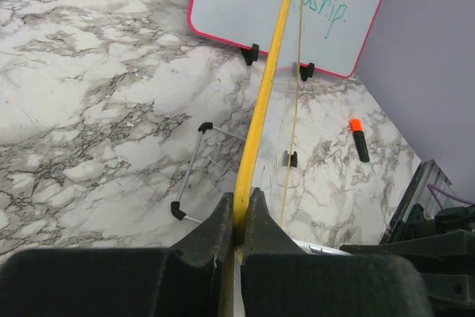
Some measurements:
**Question:** Could you work out how far sideways the hand has to go to line up with the whiteboard near (233, 21)?
A: right 3 centimetres B: left 3 centimetres
**Answer:** B

**Question:** If the hand keeps moving straight where it points, how far until the fingertips are level with the whiteboard near (233, 21)?
A: 94 centimetres B: 44 centimetres
**Answer:** B

